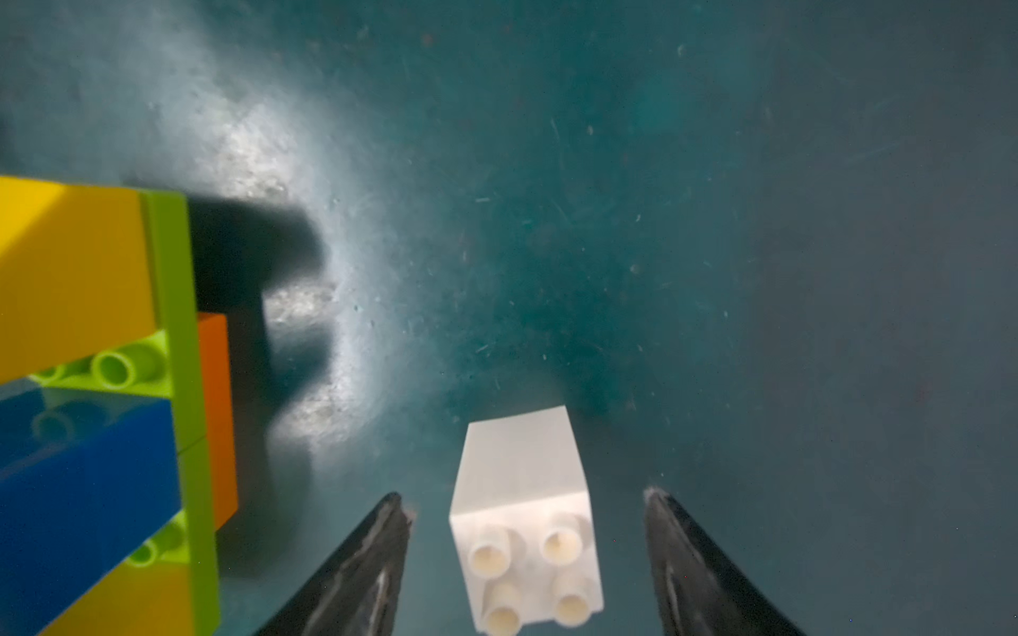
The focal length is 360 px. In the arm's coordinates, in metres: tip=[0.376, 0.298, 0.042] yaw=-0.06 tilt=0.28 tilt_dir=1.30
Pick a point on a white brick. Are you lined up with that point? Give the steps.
White brick: pixel (523, 518)
Where the gripper would land: (530, 521)
Error right in the picture ≈ -0.004 m
Error up in the picture ≈ 0.010 m
Picture right, in the arm's axes = (cos(yaw), sin(yaw)) = (cos(-0.06), sin(-0.06)) = (0.998, -0.060)
Picture up, in the arm's axes = (-sin(yaw), cos(yaw)) = (0.060, 0.998)
Move = error right × picture right + error up × picture up = -0.004 × (0.998, -0.060) + 0.010 × (0.060, 0.998) = (-0.003, 0.010) m
Target = tip + move = (0.376, 0.298) + (-0.003, 0.010) = (0.373, 0.308) m
Length of the move = √((-0.003)² + 0.010²) = 0.010 m
Lined up (within 0.02 m)? 0.010 < 0.02, so yes
